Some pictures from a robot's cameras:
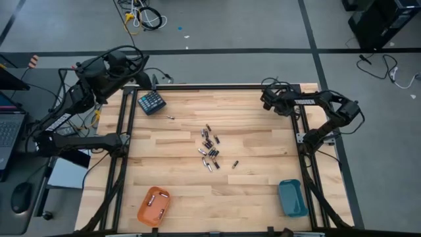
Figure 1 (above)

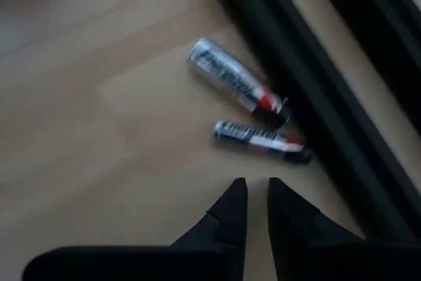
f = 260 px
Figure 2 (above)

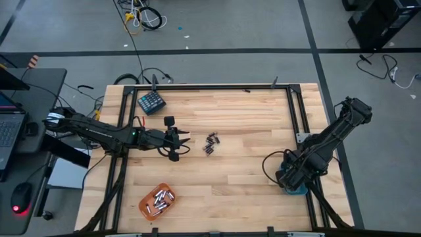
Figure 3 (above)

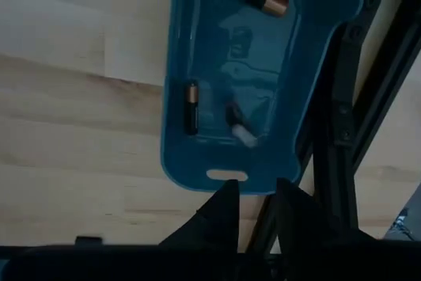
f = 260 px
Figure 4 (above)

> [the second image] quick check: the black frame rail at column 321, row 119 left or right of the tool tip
Hmm, right.
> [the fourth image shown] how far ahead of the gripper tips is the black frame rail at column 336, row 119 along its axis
About 0.079 metres.
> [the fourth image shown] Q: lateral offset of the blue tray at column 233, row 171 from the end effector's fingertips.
Around 0.006 metres left.
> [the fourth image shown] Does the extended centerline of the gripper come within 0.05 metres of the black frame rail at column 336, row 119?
Nope
